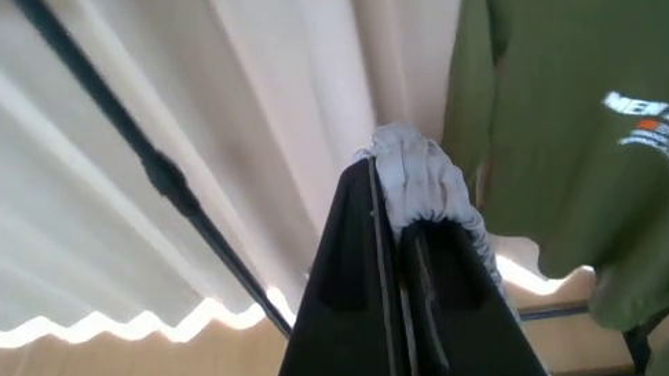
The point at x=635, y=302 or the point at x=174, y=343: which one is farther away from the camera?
The point at x=174, y=343
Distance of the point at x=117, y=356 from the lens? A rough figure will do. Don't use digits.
One hundred thirty-four centimetres
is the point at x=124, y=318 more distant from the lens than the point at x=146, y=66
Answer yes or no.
Yes
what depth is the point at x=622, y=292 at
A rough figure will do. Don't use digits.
Sixty-one centimetres
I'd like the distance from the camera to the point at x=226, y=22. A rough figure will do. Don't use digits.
Sixty-one centimetres
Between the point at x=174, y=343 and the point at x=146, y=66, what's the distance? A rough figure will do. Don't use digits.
Ninety-nine centimetres
